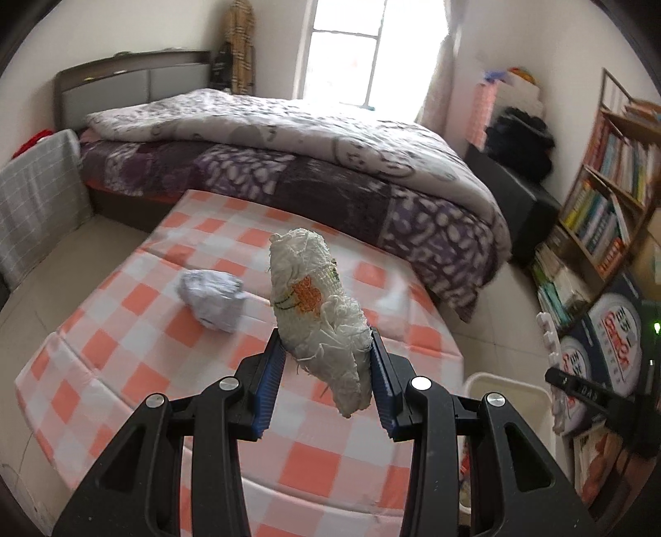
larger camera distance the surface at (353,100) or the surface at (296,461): The surface at (353,100)
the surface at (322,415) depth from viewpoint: 26 centimeters
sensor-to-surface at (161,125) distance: 68 centimeters
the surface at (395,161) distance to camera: 55 centimeters
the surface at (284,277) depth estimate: 11 centimeters
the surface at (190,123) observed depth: 65 centimeters
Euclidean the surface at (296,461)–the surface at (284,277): 23 centimeters
